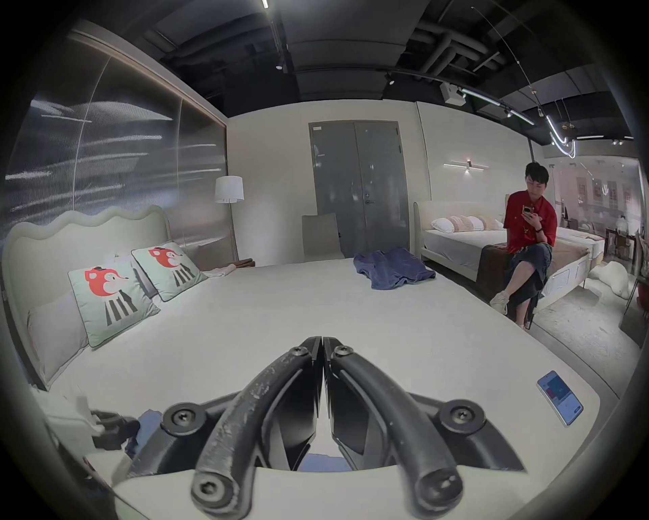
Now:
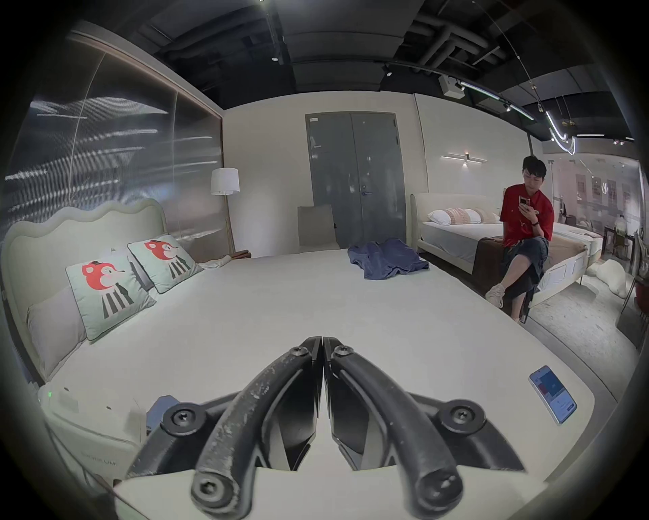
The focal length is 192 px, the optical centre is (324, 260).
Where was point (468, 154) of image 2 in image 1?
[470, 161]
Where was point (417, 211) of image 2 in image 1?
[420, 219]
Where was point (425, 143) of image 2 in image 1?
[428, 151]
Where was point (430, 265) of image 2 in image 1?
[436, 274]
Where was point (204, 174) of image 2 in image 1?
[208, 182]
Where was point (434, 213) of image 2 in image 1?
[437, 221]
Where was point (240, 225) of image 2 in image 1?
[244, 233]
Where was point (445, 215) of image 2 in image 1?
[448, 223]
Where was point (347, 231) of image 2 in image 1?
[351, 240]
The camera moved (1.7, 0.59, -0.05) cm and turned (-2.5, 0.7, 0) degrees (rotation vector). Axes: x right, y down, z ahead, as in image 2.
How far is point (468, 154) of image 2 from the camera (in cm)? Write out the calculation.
Same point in image 1: (470, 161)
Lens distortion: too large to triangulate
Depth: about 252.1 cm
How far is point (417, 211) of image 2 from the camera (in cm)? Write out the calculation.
Same point in image 1: (420, 219)
Lens distortion: too large to triangulate
Depth: about 263.7 cm
